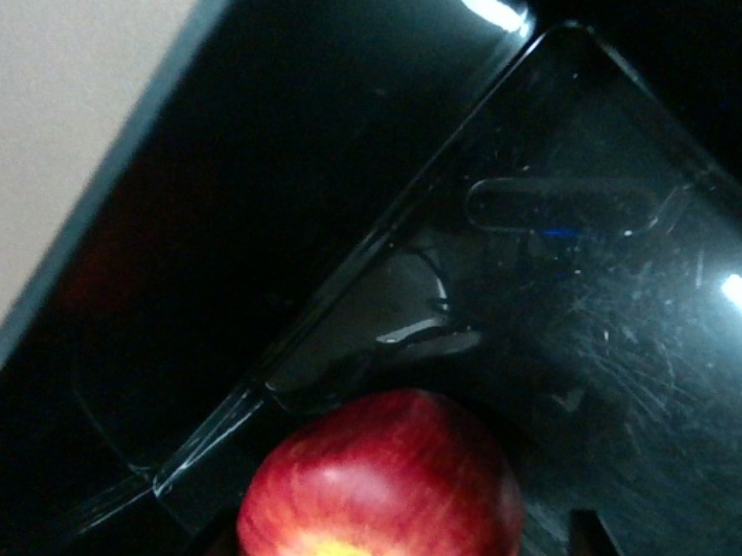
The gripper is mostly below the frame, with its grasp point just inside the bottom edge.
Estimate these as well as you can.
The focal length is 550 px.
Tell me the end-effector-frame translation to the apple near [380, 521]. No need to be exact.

left: 0 inches; up: 1 inch; back: 2 inches

